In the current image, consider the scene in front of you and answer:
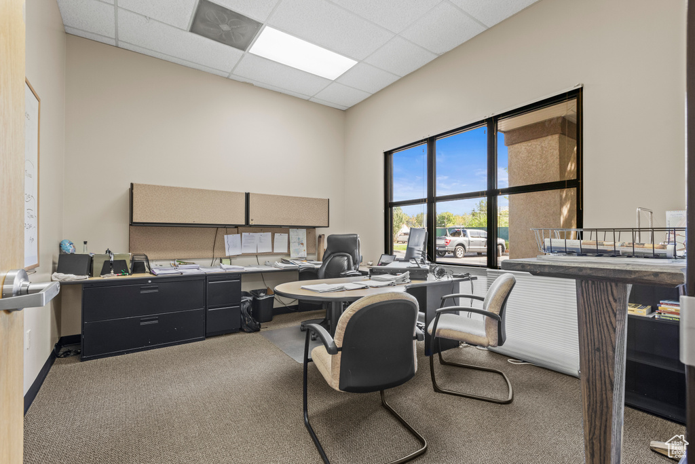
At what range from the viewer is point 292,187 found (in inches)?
194

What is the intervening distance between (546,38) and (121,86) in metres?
4.47

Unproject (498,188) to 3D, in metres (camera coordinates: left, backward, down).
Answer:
(-1.59, -3.39, -0.46)

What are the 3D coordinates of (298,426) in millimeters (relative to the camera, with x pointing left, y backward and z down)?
(296, -1964, 1184)

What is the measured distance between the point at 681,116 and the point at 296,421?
3.23 m

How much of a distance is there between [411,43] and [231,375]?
3.80m

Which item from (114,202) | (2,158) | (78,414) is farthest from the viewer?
(114,202)

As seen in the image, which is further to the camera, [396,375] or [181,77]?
[181,77]

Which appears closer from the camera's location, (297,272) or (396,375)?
(396,375)

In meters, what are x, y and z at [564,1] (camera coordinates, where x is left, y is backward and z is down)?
(-1.88, -2.79, -1.99)

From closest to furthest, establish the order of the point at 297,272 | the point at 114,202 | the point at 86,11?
the point at 86,11
the point at 114,202
the point at 297,272

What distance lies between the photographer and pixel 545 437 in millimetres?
1862

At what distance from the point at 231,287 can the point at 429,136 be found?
3.03m

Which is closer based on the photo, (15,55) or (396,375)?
(15,55)

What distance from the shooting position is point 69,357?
3074 millimetres

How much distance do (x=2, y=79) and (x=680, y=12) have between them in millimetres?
3474

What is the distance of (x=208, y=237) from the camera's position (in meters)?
4.23

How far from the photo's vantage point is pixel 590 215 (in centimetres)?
263

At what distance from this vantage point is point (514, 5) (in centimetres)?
300

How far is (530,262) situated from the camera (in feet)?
2.63

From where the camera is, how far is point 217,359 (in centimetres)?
302

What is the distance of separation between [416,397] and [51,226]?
3479 millimetres

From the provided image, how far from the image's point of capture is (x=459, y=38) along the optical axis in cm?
351
